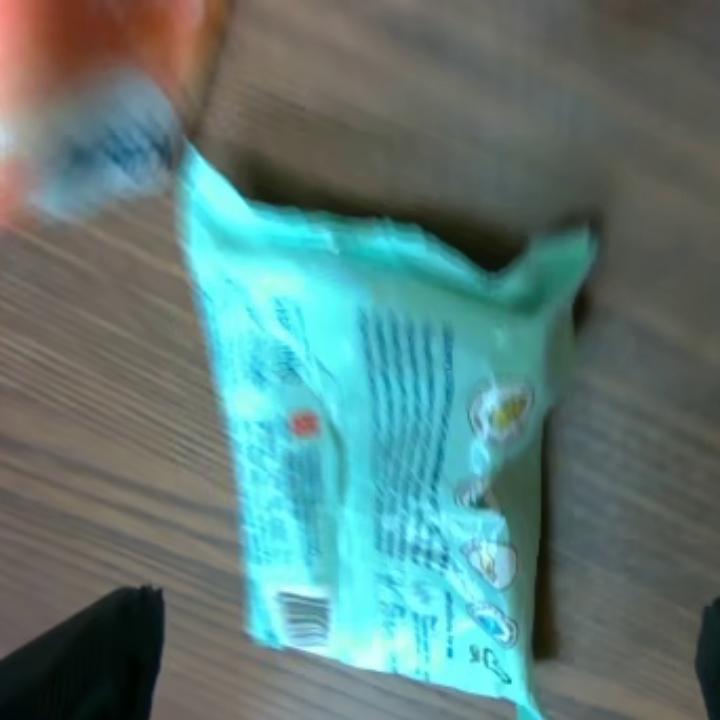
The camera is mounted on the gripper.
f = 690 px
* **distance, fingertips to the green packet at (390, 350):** 2 in
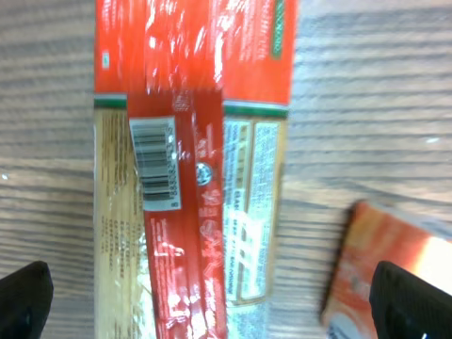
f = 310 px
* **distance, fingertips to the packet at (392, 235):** 3 in
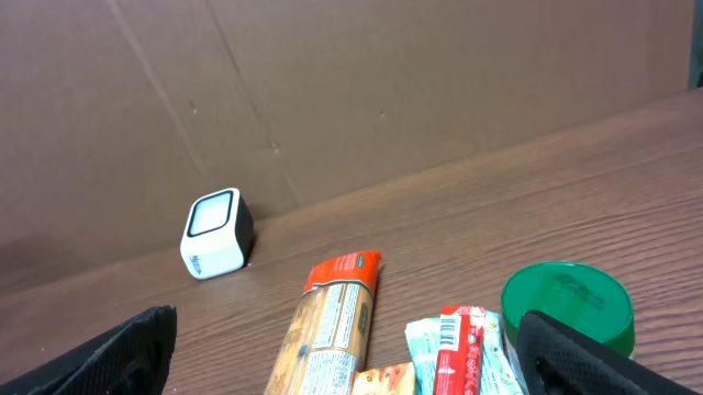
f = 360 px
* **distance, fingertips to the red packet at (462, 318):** 8 in
